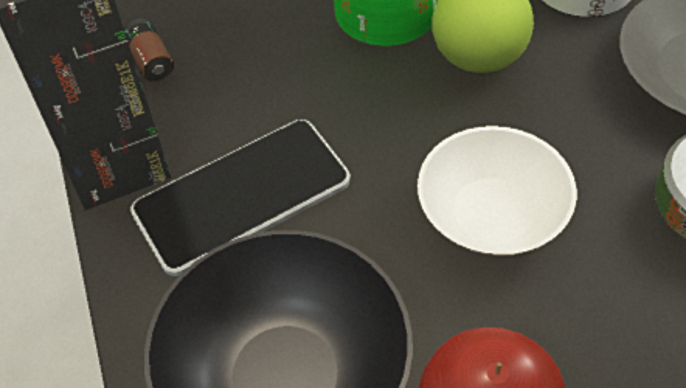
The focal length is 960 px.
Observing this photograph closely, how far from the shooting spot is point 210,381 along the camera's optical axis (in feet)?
1.950

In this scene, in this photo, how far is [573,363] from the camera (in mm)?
598

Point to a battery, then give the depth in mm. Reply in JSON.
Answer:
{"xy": [148, 50], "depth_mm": 736}

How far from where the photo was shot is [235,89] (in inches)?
29.26

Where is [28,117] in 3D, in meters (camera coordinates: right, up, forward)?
(-0.509, 0.125, 1.537)

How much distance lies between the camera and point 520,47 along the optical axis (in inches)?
27.77

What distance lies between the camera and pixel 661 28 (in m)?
0.746

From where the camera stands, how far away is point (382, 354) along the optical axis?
1.919 ft

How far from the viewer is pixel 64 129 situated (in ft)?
2.011

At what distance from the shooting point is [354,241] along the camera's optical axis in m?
0.657

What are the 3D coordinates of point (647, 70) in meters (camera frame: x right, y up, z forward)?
(0.230, 0.093, 0.720)
